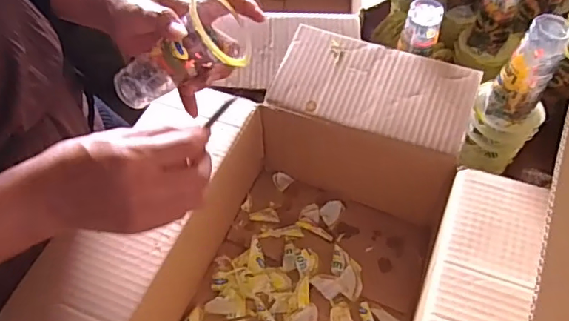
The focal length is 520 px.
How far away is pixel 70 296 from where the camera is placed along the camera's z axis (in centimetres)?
47.9

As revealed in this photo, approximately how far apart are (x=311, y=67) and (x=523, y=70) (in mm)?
232

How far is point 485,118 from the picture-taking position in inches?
22.98

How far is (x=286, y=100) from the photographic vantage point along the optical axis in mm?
612

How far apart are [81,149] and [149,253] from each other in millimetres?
176

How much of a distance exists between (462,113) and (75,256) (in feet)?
1.412

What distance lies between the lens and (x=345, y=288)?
60.9 centimetres

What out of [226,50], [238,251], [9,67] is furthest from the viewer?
[238,251]

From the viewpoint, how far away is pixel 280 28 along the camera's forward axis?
701 millimetres

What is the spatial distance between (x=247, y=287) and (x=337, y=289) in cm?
10.4

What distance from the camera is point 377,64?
0.618 m

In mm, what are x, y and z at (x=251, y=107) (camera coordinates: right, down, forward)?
(-39, -63, 610)

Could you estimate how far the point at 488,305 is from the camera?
46.7 centimetres

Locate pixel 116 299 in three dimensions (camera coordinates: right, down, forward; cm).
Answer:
(-15.3, 12.5, 47.4)

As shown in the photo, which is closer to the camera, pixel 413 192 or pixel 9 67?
pixel 9 67

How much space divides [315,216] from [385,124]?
15.2 cm

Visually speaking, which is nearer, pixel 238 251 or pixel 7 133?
pixel 7 133

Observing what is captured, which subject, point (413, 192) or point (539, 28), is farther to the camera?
point (413, 192)

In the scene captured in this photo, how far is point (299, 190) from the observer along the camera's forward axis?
691 mm

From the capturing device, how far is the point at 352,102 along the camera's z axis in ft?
1.974

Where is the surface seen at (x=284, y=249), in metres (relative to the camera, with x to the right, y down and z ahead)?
(-0.001, 0.107, 0.633)

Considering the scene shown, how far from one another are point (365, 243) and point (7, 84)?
1.434 feet

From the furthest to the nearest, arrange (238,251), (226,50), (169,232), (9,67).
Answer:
1. (238,251)
2. (169,232)
3. (226,50)
4. (9,67)
